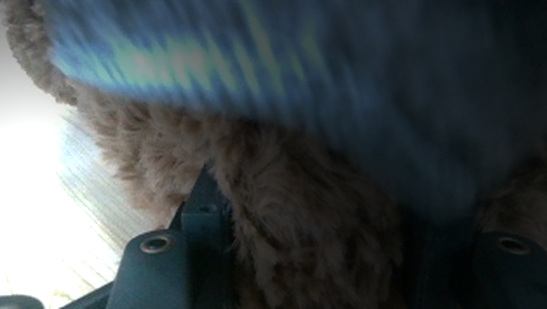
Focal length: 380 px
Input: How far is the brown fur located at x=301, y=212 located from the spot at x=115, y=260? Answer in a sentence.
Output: The vector from the brown fur located at x=301, y=212 to the spot at x=115, y=260 has a length of 11.3cm.
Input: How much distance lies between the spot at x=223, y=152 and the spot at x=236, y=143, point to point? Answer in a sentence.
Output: The real-world distance between the spot at x=223, y=152 and the spot at x=236, y=143 is approximately 0.3cm.
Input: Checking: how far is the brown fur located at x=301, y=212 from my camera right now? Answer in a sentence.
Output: From the viewpoint of this photo, the brown fur located at x=301, y=212 is 7.5cm away.
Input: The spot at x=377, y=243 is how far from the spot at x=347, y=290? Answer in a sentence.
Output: As the crow flies, the spot at x=347, y=290 to the spot at x=377, y=243 is 1.1cm.
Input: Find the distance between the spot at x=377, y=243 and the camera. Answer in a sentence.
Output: As far as I can tell, the spot at x=377, y=243 is 7.7cm from the camera.
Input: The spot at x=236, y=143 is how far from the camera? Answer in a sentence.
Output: The camera's distance to the spot at x=236, y=143 comes out to 8.3cm.
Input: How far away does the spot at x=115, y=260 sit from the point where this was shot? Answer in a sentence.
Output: The spot at x=115, y=260 sits 15.6cm from the camera.
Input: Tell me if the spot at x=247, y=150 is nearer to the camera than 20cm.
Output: Yep.
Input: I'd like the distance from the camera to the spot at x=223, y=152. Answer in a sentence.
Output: The camera sees the spot at x=223, y=152 at a depth of 8.3cm.
